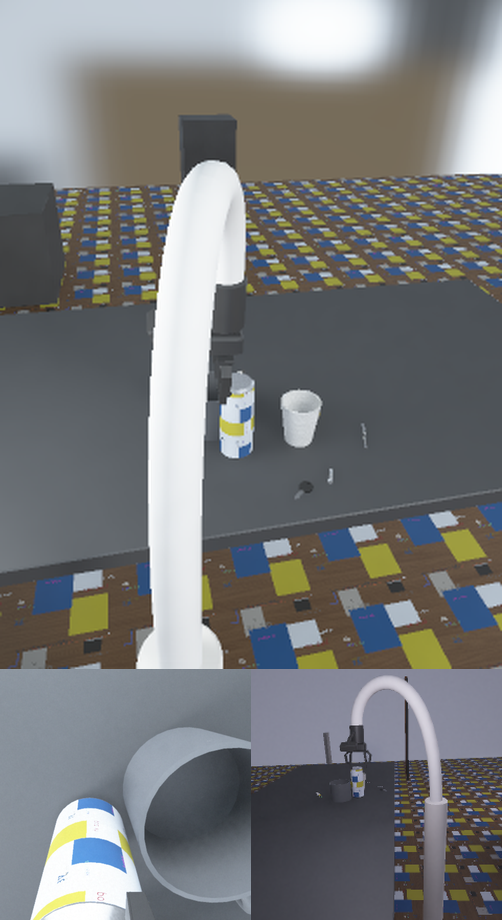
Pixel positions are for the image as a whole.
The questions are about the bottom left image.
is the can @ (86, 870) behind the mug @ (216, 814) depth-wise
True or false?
False
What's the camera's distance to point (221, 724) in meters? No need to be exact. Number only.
0.23
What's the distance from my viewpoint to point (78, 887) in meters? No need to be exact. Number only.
0.12
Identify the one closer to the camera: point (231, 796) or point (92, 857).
point (92, 857)
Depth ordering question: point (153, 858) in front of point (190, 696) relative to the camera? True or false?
True
